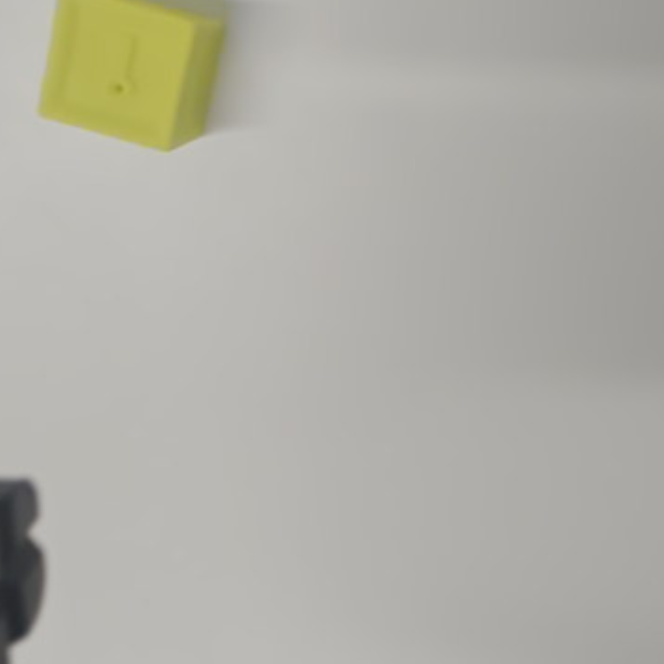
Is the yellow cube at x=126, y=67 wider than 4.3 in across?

nope

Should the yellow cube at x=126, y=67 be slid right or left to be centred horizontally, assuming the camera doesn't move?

right

